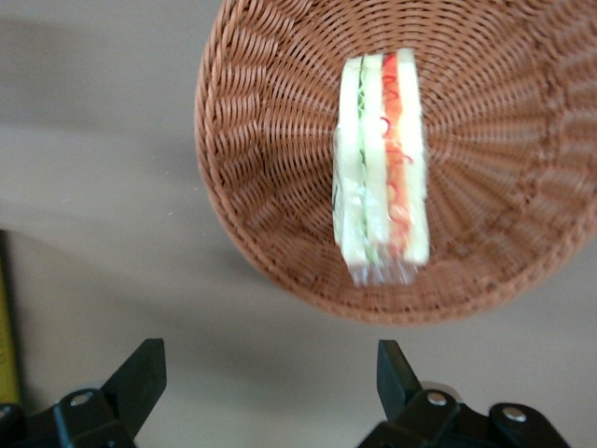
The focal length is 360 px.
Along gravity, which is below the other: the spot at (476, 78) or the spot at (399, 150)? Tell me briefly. Of the spot at (476, 78) and the spot at (399, 150), the spot at (476, 78) is lower.
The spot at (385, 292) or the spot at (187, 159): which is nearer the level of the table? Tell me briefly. Of the spot at (385, 292) and the spot at (187, 159), the spot at (187, 159) is lower.
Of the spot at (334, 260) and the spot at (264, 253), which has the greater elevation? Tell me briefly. The one that's higher is the spot at (264, 253).
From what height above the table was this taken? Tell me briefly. The lens's height over the table is 30.9 centimeters.
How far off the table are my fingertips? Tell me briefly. The tool tip's height over the table is 17.5 centimeters.
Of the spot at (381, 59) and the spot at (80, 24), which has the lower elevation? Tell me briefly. Of the spot at (381, 59) and the spot at (80, 24), the spot at (80, 24) is lower.
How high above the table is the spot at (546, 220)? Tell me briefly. The spot at (546, 220) is 3.8 centimeters above the table.
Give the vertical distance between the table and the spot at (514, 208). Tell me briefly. The spot at (514, 208) is 1.9 centimeters above the table.
